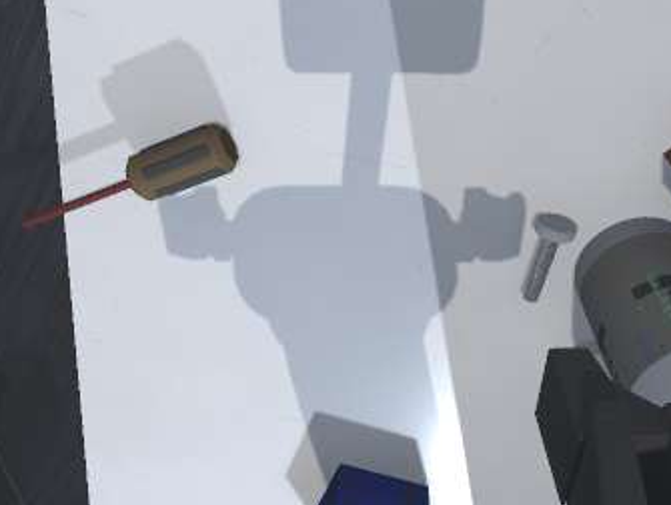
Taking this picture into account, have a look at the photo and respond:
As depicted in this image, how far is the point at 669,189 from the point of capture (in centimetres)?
29.8

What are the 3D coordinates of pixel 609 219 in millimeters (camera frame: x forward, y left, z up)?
(309, -133, 16)

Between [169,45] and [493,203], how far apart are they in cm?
15.9

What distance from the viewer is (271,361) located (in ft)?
1.22

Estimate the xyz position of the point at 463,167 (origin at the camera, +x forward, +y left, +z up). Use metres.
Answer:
(0.301, -0.059, 0.039)

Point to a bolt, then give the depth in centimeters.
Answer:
[551,233], 29.5 centimeters

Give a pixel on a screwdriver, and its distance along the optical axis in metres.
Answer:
(165, 169), 0.287 metres

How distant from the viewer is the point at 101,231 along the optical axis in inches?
13.13

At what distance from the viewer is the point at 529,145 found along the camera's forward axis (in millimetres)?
293

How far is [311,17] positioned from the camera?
27.1 centimetres

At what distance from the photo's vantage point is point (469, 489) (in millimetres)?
423

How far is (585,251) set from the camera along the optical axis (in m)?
0.32

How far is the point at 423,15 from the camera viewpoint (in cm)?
26.7
